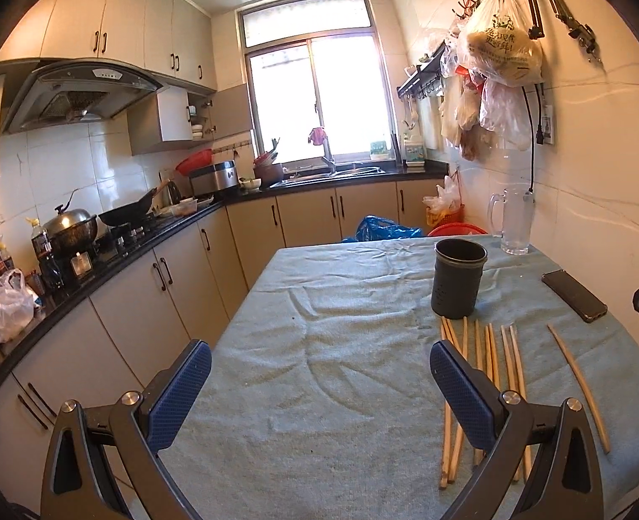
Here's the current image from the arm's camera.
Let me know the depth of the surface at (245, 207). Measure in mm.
1610 mm
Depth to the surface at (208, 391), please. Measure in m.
0.278 m
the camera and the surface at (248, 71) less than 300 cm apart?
yes
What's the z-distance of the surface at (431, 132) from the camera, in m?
1.440 m
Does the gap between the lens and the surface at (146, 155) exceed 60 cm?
yes
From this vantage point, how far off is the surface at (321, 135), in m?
1.698 m
